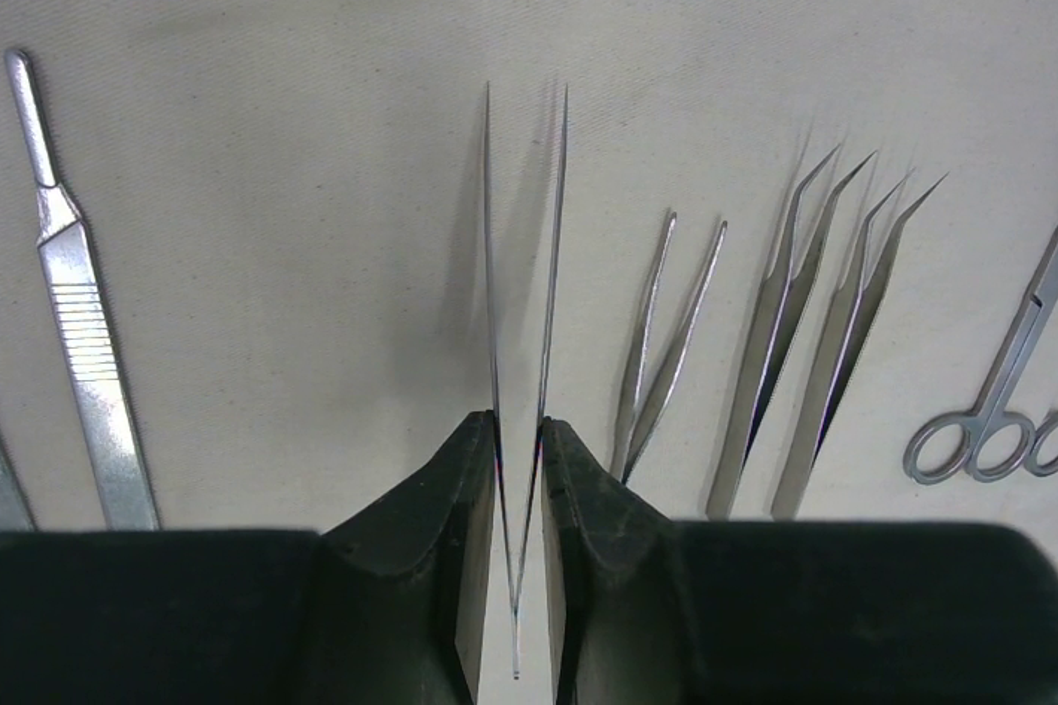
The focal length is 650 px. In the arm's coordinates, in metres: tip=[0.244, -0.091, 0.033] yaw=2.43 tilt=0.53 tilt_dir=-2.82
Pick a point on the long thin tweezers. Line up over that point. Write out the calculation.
Long thin tweezers: pixel (493, 333)
Spot straight below the gripper: (495, 392)
Error right in the image ≈ 0.000 m
Error up in the image ≈ 0.017 m
Image right, in the arm's axes = (cos(yaw), sin(yaw)) = (cos(2.43), sin(2.43)) = (-0.757, 0.653)
Image up, in the arm's axes = (-sin(yaw), cos(yaw)) = (-0.653, -0.757)
Move = error right × image right + error up × image up = 0.000 × (-0.757, 0.653) + 0.017 × (-0.653, -0.757) = (-0.011, -0.013) m
Target = tip + move = (0.244, -0.091) + (-0.011, -0.013) = (0.233, -0.104) m
Length of the move = √((-0.011)² + (-0.013)²) = 0.017 m
Already lined up (within 0.02 m)? 0.017 < 0.02, so yes
